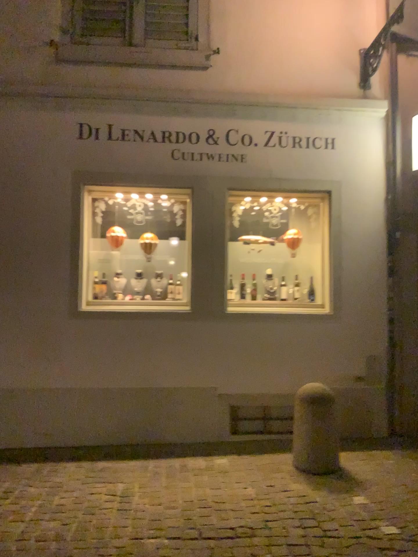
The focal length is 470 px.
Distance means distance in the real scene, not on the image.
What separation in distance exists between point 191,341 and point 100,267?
4.07 feet

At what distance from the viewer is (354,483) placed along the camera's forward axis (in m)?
3.55

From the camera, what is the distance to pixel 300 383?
4.65 metres

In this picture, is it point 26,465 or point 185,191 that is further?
point 185,191

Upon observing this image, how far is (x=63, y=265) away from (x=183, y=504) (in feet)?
8.09

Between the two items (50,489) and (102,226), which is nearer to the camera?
(50,489)

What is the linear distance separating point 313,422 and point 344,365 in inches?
42.7

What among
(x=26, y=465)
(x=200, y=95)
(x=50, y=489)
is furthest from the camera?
(x=200, y=95)

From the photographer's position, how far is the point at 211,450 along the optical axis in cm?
425

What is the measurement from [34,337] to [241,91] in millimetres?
3198

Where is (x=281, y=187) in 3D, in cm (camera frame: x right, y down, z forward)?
(74, -87, 476)

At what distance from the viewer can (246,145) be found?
4.73 metres

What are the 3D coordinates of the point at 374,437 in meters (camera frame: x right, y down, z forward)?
(1.63, 1.62, 4.59)

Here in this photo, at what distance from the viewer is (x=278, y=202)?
15.7 ft

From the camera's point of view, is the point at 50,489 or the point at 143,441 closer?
the point at 50,489

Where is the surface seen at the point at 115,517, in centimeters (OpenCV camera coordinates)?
(-61, 161, 306)

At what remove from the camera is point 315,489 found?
136 inches

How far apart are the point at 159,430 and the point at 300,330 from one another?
5.59 feet

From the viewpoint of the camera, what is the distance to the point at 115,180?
184 inches

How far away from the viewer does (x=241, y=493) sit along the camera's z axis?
3.39m

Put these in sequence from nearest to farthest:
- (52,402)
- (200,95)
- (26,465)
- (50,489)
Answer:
(50,489), (26,465), (52,402), (200,95)

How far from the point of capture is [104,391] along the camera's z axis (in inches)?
177

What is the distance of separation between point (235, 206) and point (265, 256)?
0.61 m
